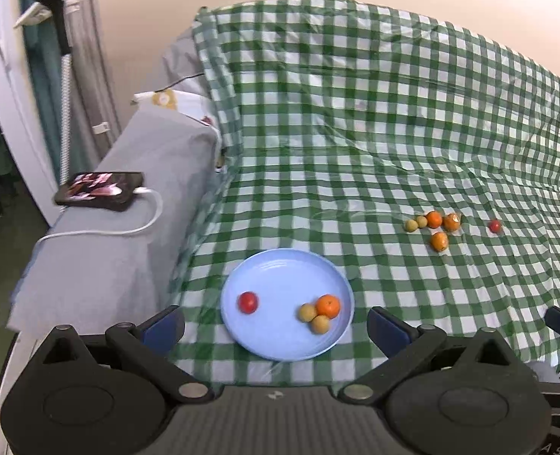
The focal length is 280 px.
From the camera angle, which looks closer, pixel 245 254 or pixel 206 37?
pixel 245 254

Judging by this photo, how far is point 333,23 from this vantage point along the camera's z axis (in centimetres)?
55.9

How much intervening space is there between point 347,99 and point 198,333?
63.8 centimetres

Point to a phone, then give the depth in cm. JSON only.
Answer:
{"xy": [100, 191], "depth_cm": 35.1}

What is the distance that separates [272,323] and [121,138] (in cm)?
44.0

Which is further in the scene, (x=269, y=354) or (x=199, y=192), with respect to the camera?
(x=199, y=192)

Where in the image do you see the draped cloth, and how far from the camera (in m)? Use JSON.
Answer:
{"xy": [361, 102], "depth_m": 0.666}

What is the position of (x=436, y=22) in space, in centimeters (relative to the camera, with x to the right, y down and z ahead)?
(42.5, -56.6, 52.3)

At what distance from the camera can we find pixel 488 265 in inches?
18.41

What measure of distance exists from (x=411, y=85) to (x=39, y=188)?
1.275 metres

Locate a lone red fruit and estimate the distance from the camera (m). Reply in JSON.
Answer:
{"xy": [494, 225], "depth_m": 0.535}

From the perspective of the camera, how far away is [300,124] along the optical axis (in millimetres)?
695

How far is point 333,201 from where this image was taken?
60.2 cm

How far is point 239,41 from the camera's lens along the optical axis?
0.589 metres

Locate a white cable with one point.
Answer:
[157,211]

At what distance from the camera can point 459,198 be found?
617mm

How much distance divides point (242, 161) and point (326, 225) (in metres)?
0.291

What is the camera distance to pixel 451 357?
2.99 inches

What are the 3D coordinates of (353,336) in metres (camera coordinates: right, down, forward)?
(0.108, 0.160, 0.383)

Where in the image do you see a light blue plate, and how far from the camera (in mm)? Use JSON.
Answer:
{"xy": [282, 276], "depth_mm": 455}

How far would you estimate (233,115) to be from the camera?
0.623m
